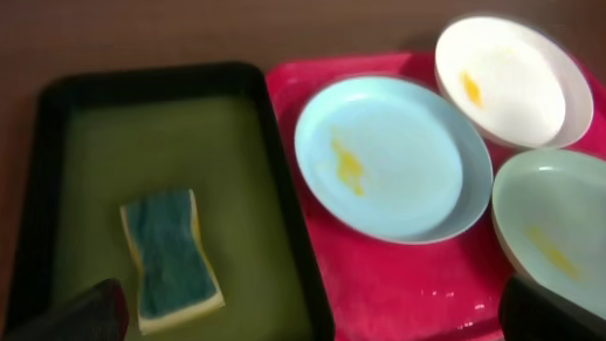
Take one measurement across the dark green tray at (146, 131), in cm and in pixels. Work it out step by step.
True span ≈ 19.1 cm
Edges: (23, 217), (301, 217)
Span in pixels = 301 − 23 = 278 px
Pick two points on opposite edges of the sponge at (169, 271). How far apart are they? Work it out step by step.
True span ≈ 9.4 cm
Edges: (148, 195), (184, 322)
Span in pixels = √((184 − 148)² + (322 − 195)²) = 132 px
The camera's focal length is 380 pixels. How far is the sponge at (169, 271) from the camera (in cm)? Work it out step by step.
Depth = focal length × true span / span in pixels = 380 × 9.4 / 132 = 27.1 cm
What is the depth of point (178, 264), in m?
0.26
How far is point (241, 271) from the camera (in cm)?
28.8
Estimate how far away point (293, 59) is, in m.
0.44
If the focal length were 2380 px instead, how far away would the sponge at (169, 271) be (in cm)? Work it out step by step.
Depth = focal length × true span / span in pixels = 2380 × 9.4 / 132 = 169.5 cm
